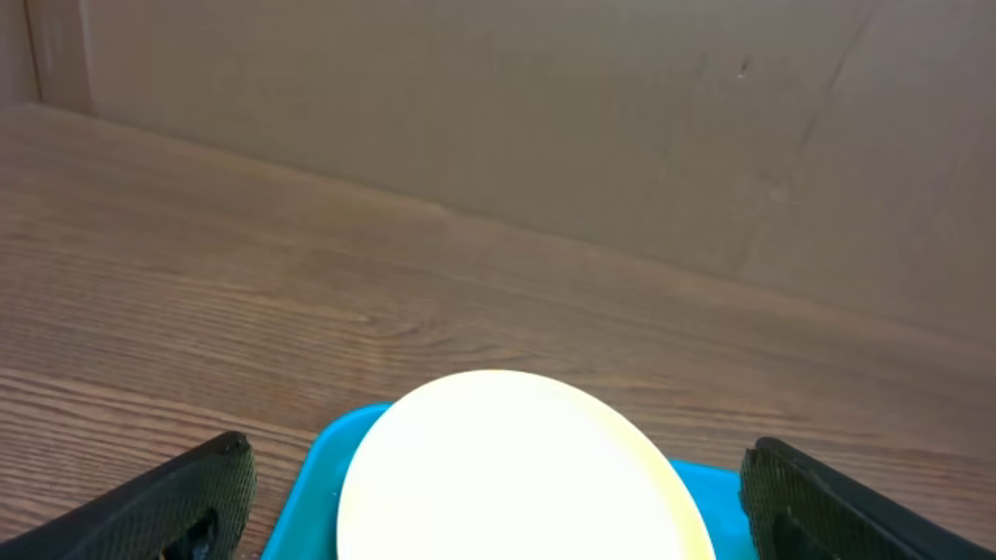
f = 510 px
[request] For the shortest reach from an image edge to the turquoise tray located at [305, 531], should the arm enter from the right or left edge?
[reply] Left
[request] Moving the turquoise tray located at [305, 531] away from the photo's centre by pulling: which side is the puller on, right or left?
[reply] Left
